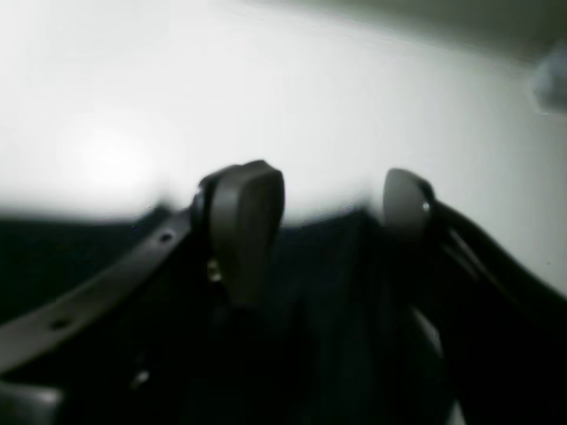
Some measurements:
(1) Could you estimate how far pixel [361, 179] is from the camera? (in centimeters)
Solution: approximately 32.4 centimeters
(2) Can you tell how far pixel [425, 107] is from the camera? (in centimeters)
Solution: approximately 39.8 centimeters
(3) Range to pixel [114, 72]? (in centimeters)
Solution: approximately 38.6 centimeters
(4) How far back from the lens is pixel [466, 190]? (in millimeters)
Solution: approximately 324 millimeters
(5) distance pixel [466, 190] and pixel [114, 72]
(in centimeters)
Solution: approximately 41.0 centimeters
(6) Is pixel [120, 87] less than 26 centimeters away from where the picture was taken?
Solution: no
